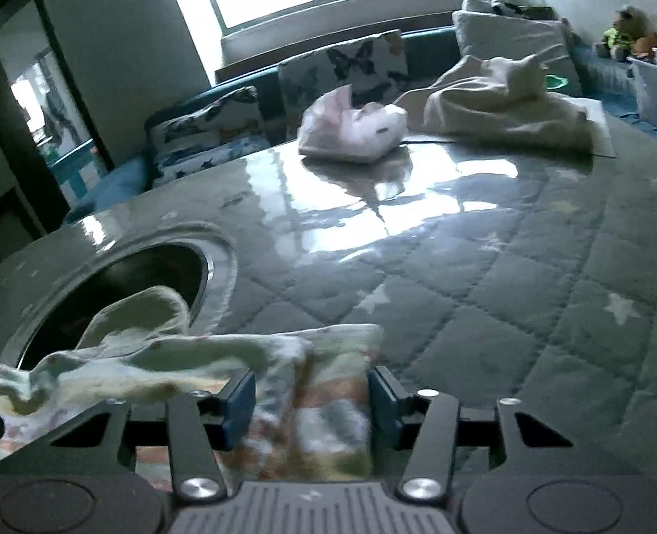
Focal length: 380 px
Locate a tape measure with one point. Write "None" for anything that's not in the picture.
None
Checking: how far is the quilted green star-pattern cover @ column 540, row 300 from my camera right now? Use feet. Number only. Write "None" for anything that's not in the picture.
0.6
Pick the nearer of pixel column 106, row 272 and pixel column 194, row 119.
pixel column 106, row 272
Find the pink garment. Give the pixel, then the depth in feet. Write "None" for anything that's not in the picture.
None
